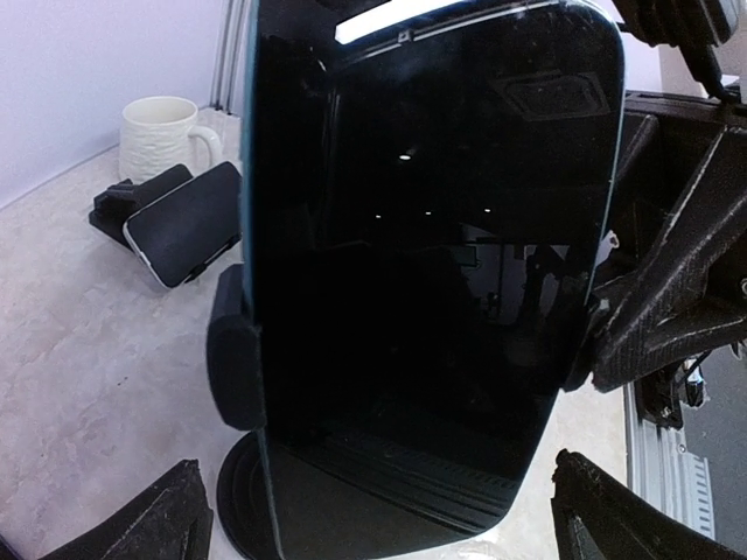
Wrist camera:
<question>After mirroring the image top-to-bottom, on which side of the gripper, right or left, would the white mug sit?</question>
<answer>left</answer>
<question>If the phone's image x-coordinate (increasing rightward) were mistakenly reported using the white mug's, would the value be too small or too large?</question>
<answer>too small</answer>
